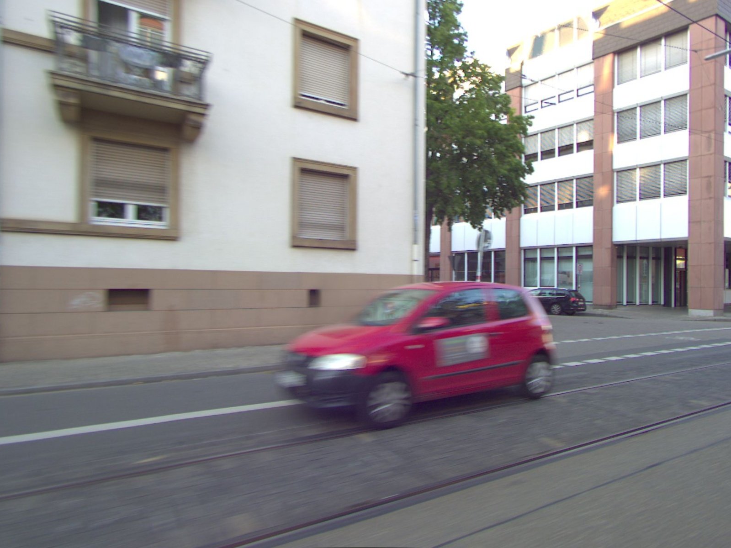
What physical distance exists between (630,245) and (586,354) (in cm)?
2221

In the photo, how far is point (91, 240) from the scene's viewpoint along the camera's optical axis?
8.64 metres

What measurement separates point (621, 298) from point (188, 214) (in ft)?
87.2

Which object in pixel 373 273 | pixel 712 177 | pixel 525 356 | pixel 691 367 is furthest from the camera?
pixel 712 177

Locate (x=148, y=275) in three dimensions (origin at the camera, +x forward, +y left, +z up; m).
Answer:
(9.14, 4.40, -0.02)

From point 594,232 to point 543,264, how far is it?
13.4 feet

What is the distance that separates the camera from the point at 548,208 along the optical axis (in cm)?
2947

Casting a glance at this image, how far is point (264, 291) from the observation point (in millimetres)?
10381

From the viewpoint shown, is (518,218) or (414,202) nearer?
(414,202)

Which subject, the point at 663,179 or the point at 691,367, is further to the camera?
the point at 663,179

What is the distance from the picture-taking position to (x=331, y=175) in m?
11.5

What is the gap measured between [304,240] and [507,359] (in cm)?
634

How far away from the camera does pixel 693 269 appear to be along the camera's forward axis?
23038 millimetres

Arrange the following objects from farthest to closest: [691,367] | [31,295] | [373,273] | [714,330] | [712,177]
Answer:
[712,177] → [714,330] → [373,273] → [31,295] → [691,367]

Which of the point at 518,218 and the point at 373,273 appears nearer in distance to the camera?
the point at 373,273

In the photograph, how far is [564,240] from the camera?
93.2 ft

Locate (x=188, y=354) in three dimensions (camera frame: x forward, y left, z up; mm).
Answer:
(8724, 3431, -1492)

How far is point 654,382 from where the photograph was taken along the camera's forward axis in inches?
264

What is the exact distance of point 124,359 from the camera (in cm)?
834

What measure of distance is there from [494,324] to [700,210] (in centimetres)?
2340

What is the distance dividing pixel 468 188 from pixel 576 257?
14.4 metres

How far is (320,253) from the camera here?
11086 millimetres

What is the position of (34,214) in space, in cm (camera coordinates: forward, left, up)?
(818, 598, 103)
